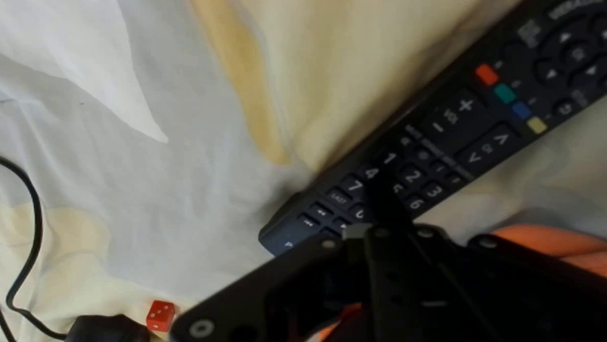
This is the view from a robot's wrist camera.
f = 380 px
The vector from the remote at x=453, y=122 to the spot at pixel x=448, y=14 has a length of 4.0 centimetres.
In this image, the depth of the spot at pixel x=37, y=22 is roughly 19.2 centimetres.
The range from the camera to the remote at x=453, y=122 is 14.6 centimetres.
